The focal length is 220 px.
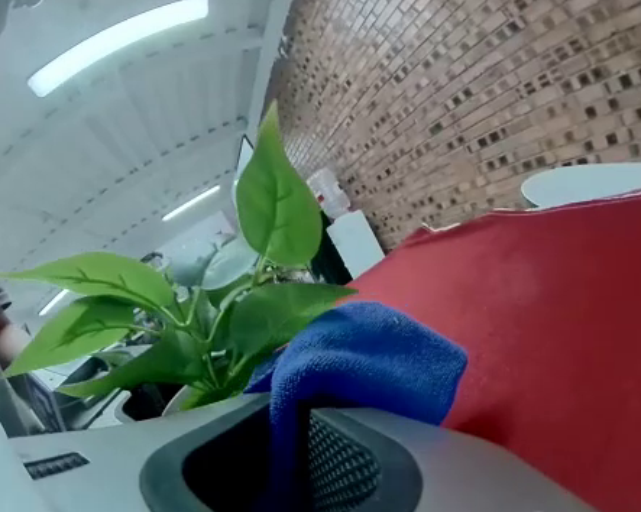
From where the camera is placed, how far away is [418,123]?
50.10 inches

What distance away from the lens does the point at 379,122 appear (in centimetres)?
149.0

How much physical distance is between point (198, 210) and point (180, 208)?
1.354 metres

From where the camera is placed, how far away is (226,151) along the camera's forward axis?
12.644 feet

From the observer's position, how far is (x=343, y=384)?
90 mm

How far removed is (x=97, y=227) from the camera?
9.131ft

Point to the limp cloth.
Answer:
(371, 356)

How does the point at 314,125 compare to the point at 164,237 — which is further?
the point at 164,237

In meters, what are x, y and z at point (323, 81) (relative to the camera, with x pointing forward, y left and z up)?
(1.624, -0.066, 1.455)

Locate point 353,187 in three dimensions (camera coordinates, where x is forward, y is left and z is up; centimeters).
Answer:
(211.4, -32.6, 66.2)

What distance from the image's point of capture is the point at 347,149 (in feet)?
6.201

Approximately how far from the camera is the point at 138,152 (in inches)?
90.05

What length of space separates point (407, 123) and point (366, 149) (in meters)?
0.443

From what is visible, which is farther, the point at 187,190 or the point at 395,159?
the point at 187,190

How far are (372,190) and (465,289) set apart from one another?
182.5 centimetres

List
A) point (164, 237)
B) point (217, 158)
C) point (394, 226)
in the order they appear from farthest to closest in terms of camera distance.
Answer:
point (164, 237), point (217, 158), point (394, 226)

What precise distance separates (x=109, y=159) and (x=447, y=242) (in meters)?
3.507

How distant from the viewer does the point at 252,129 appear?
3066 millimetres
